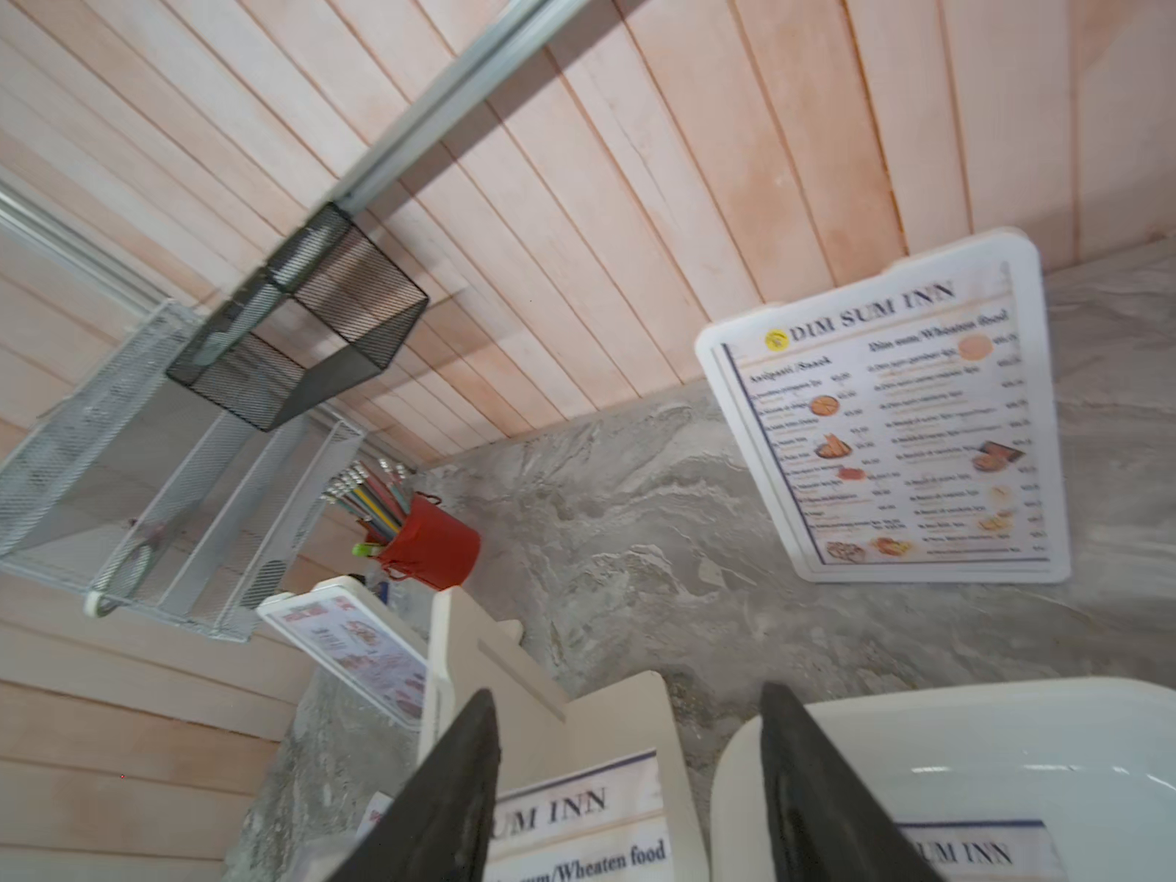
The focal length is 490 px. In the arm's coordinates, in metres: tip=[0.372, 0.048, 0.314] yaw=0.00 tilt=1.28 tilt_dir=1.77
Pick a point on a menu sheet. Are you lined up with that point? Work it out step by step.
Menu sheet: at (885, 390)
Spot straight below the gripper: (940, 862)
Offset right in the picture ~ 0.069 m, after correcting for the viewing angle (in raw pixels, the point is left of the landing spot)
Offset up in the picture ~ 0.181 m
Picture right, in the arm's axes = (cos(yaw), sin(yaw)) = (cos(0.00), sin(0.00)) = (1.000, 0.000)
Picture up, in the arm's axes = (-sin(yaw), cos(yaw)) = (0.000, 1.000)
Move = offset right * picture right + offset up * picture up = 0.069 * (1.000, 0.000) + 0.181 * (0.000, 1.000) = (0.069, 0.181) m
Target = tip + move = (0.372, 0.048) + (0.069, 0.181) = (0.441, 0.229) m
Distance to move = sqrt(0.069**2 + 0.181**2) = 0.194 m
Lined up (within 0.02 m)? 0.194 >= 0.02, so no
